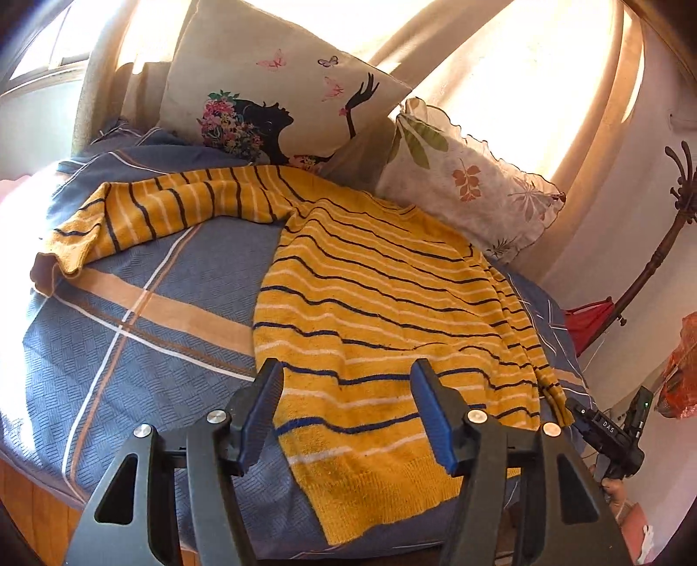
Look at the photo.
Question: Looking from the camera, how much further away is the spot at <483, 80> than the sweater at <383, 322>? Roughly is fine. Reply in plain English.
Answer: With the sweater at <383, 322> set to zero depth, the spot at <483, 80> sits at 0.09m.

Question: Calculate the distance from the spot at <120, 310> to the sweater at <383, 322>. Roughly is fine. Reply in plain English.
Answer: The sweater at <383, 322> lies at a distance from the spot at <120, 310> of about 0.24m.

Question: The spot at <156, 172> closer than the bed at <130, 356>? Write 1 for yes and 0 for no.
Answer: 0

Question: How much distance lies between the spot at <156, 172> and the bed at <130, 356>, point to point? Roughly is fine. Reply in plain English.
Answer: distance from the spot at <156, 172> to the bed at <130, 356> is roughly 0.27m

